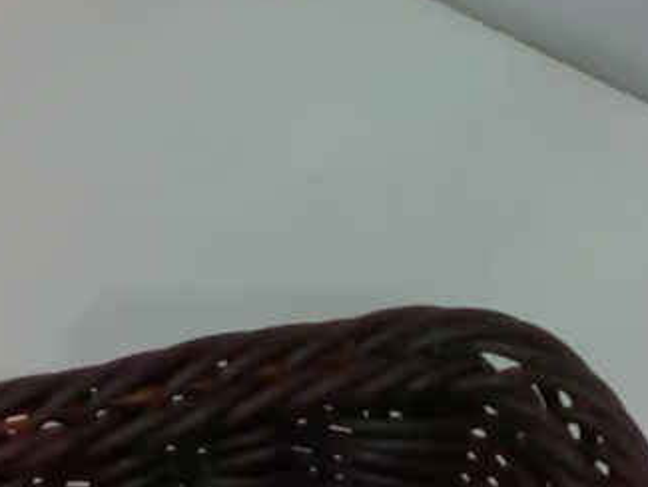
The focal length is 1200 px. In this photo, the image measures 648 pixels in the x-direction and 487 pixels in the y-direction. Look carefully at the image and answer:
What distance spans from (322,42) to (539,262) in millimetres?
120

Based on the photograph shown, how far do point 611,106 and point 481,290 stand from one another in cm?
9.7

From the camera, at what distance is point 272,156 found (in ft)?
1.31

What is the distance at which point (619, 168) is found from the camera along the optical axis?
400 mm

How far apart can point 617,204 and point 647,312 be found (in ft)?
0.15

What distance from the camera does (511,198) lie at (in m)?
0.39

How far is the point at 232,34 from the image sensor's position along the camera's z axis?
17.16 inches

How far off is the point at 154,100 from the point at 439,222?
0.11 meters

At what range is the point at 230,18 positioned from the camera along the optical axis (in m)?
0.44

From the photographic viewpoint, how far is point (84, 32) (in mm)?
439

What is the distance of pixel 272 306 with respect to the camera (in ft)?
1.18

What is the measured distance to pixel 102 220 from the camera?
383 millimetres

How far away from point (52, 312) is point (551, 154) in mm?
169

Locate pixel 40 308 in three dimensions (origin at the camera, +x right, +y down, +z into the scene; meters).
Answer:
(-0.084, 0.019, 0.363)

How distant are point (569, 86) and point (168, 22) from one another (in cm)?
14.6

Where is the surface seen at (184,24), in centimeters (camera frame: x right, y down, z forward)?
(-5.0, -7.9, 43.9)

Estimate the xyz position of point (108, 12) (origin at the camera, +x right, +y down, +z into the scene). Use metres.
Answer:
(-0.078, -0.084, 0.445)

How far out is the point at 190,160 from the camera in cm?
39.9
